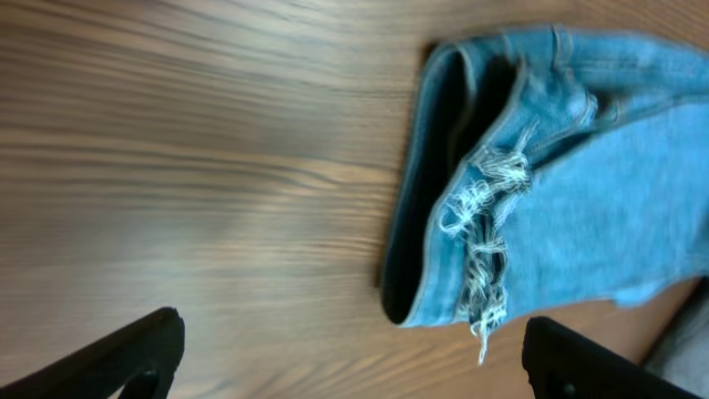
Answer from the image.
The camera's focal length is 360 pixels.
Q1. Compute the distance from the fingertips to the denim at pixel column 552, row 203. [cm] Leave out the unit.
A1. 23.2

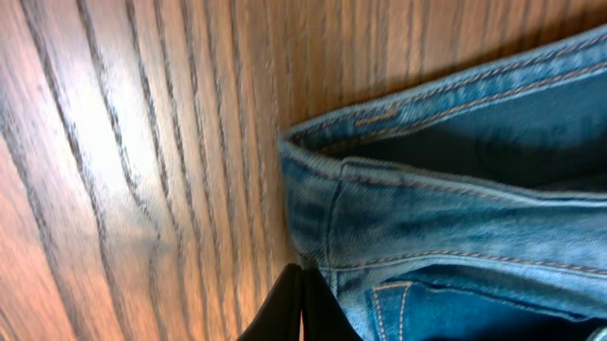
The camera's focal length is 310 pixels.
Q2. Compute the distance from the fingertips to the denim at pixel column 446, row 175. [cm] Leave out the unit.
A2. 5.4

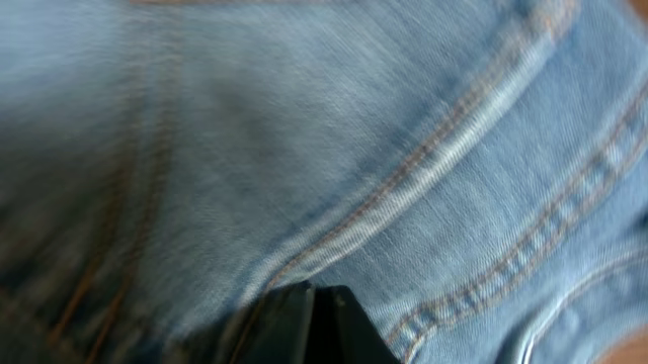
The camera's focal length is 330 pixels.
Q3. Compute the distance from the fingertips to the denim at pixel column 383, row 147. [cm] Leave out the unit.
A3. 6.7

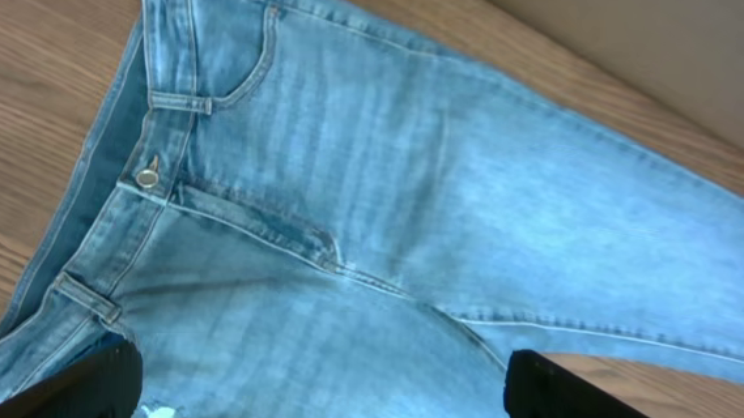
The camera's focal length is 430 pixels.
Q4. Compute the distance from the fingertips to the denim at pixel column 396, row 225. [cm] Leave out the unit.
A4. 27.3

